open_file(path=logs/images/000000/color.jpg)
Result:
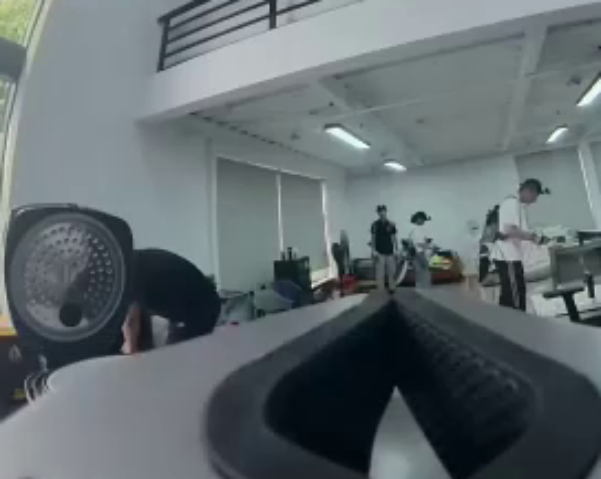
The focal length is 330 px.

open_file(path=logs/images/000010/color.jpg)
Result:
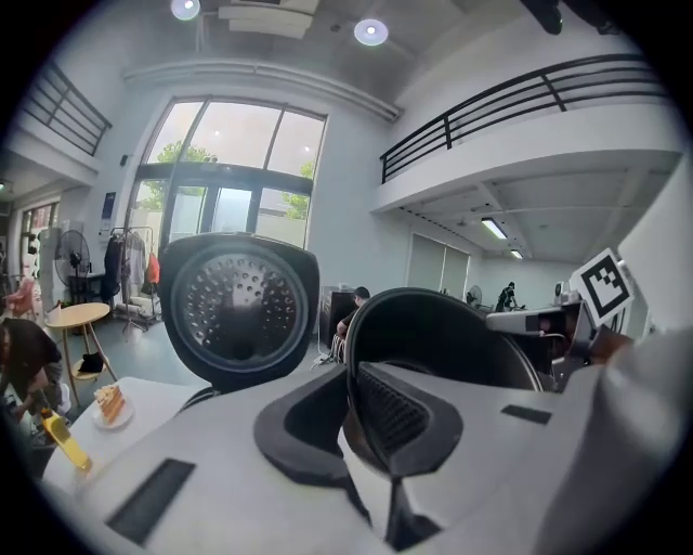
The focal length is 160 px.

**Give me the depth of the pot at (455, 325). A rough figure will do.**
approximately 20 centimetres

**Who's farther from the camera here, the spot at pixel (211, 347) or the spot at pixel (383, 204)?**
the spot at pixel (383, 204)

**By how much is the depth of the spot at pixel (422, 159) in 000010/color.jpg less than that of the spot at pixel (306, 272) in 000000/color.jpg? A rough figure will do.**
292 centimetres

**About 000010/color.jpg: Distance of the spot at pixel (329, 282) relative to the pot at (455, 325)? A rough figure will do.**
approximately 275 centimetres

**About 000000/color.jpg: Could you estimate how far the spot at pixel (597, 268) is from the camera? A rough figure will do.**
approximately 336 centimetres

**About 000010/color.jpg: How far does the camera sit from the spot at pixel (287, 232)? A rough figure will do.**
approximately 276 centimetres

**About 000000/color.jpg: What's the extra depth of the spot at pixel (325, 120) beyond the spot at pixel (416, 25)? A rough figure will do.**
approximately 234 centimetres

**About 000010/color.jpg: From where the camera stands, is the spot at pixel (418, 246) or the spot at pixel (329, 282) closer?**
the spot at pixel (329, 282)

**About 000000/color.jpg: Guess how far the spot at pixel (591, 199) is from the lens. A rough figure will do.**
approximately 502 centimetres

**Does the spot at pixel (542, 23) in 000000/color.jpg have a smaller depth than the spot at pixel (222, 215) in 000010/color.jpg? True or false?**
true

